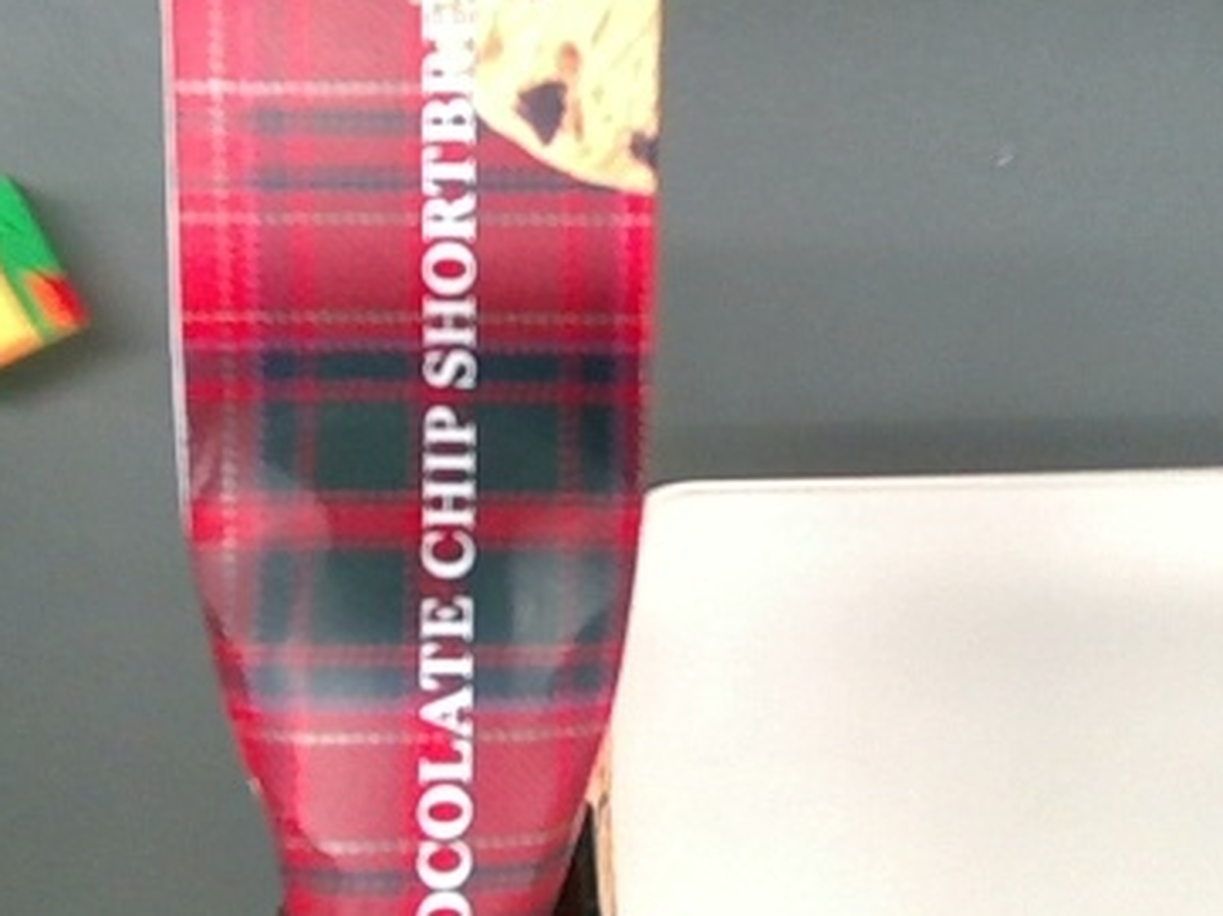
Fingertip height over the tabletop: 331 mm.
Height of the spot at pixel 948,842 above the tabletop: 0 mm.
